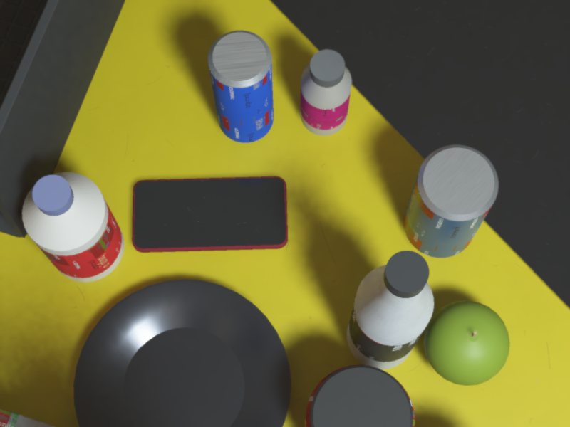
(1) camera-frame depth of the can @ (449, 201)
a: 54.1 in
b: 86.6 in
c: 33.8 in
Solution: c
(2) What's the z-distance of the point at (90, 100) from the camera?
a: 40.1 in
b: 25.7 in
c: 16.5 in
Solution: a
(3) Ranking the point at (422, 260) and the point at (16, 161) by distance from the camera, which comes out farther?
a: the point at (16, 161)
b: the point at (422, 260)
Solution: a
